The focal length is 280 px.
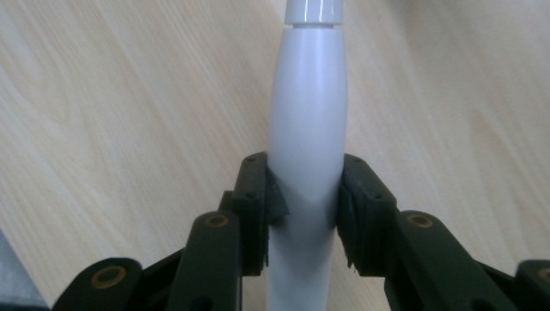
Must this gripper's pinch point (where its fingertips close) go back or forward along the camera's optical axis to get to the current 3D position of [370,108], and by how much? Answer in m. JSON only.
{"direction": "forward", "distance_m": 0.045}

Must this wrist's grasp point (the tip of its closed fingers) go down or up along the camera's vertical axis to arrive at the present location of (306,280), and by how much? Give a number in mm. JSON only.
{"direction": "down", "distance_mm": 35}

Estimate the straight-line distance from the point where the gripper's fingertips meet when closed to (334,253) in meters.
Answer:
0.07

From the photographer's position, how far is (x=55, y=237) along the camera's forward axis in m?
0.16

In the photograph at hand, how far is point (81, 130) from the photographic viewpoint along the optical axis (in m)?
0.16

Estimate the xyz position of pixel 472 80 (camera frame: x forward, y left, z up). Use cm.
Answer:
(15.6, -11.0, 4.1)

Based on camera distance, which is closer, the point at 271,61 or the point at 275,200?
the point at 275,200

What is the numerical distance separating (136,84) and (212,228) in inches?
4.93

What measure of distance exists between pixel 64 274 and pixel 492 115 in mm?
260

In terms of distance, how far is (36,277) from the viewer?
0.16m

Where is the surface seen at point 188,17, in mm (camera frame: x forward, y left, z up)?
(156, 48, 77)

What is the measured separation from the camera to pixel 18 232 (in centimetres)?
16.1

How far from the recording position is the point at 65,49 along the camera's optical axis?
0.16 meters

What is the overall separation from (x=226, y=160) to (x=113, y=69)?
0.08 m

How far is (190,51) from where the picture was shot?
0.16 m

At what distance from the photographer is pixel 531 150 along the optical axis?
0.16m

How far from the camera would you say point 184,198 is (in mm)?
160

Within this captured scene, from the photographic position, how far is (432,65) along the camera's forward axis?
15.6 centimetres

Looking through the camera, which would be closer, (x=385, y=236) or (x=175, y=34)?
(x=385, y=236)

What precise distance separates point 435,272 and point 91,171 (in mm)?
172

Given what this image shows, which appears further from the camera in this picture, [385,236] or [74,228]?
[74,228]

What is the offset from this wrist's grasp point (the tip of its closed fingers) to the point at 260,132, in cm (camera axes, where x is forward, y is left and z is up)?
(4.6, 1.7, 1.9)

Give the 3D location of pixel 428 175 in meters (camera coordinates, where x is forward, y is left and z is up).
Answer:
(0.158, -0.087, -0.011)

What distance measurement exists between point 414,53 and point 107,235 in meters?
0.20

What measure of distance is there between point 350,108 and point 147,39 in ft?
0.39
